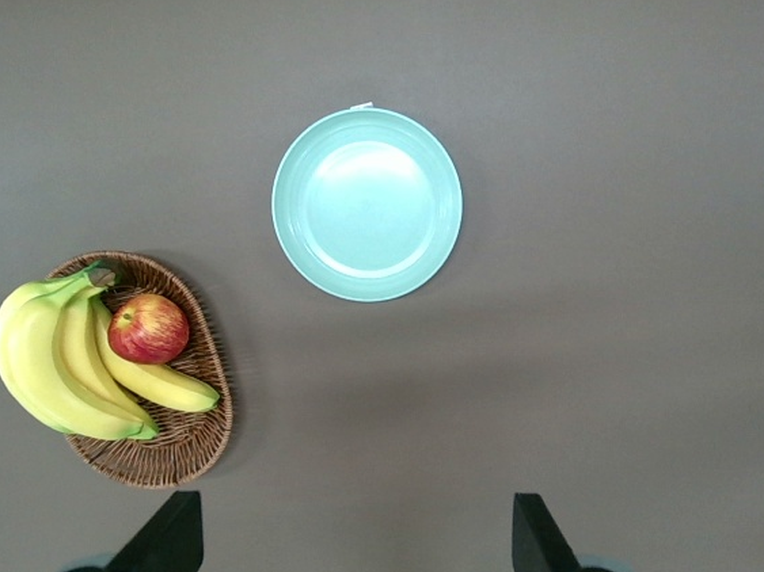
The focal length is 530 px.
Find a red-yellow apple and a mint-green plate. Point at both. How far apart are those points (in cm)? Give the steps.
Red-yellow apple: pixel (148, 332), depth: about 53.4 cm
Mint-green plate: pixel (368, 205), depth: about 56.4 cm
Difference across the image: about 26.1 cm
Depth difference = 56.4 - 53.4 = 3.0 cm
Distance = sqrt(difference across the image^2 + depth difference^2) = sqrt(26.1^2 + 3.0^2) = 26.3 cm
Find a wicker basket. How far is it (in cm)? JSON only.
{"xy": [187, 447], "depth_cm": 62.0}
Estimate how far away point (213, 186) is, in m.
0.570
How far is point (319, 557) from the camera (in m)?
0.652
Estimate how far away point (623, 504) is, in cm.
62.1
